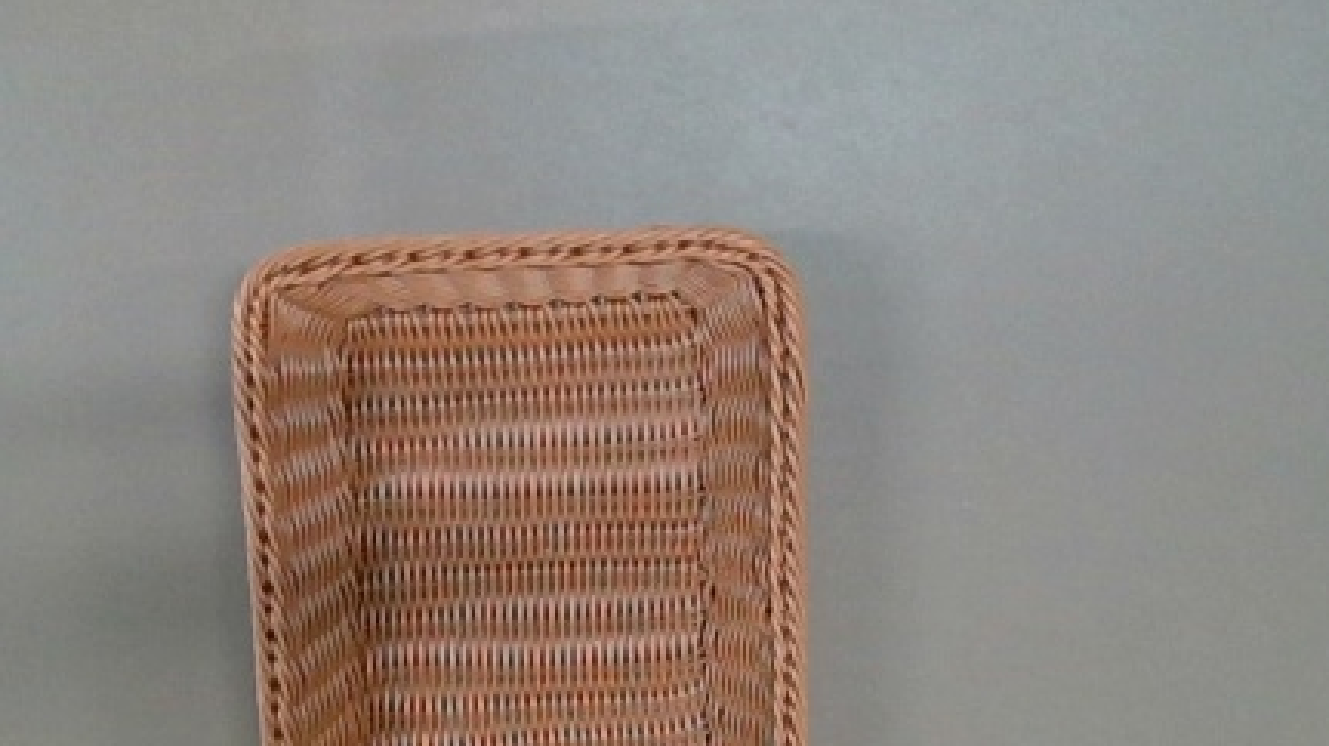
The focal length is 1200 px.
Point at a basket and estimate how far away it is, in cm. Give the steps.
Position in the image: (528, 445)
Edge pixels: (255, 615), (800, 593)
Size in pixels = sqrt((800 - 255)**2 + (615 - 593)**2) = 545 px
Actual size ~ 23.6 cm
Distance from the camera = focal length * actual size / size in pixels = 1200 * 23.6 / 545 = 52.0 cm
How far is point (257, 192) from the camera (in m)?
0.560
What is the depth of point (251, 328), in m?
0.505
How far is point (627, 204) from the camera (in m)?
0.561
